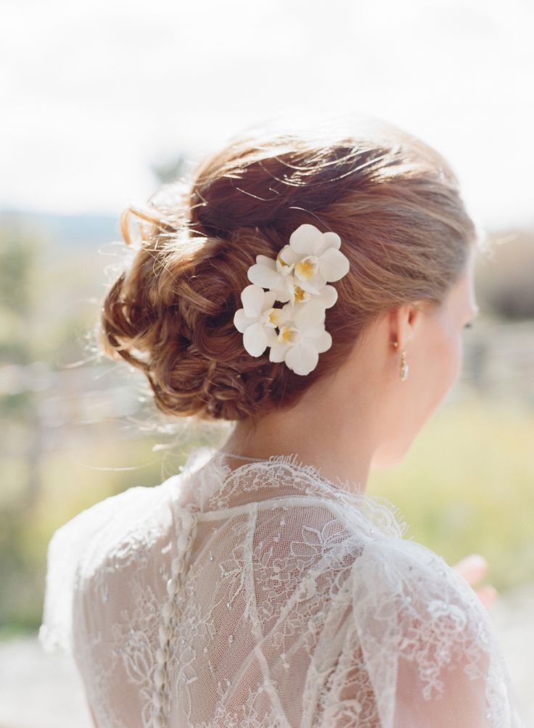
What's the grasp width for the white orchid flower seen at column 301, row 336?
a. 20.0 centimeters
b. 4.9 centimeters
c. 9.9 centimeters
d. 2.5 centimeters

b

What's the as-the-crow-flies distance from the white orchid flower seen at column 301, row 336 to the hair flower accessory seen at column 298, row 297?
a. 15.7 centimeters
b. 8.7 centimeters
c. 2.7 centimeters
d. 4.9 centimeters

c

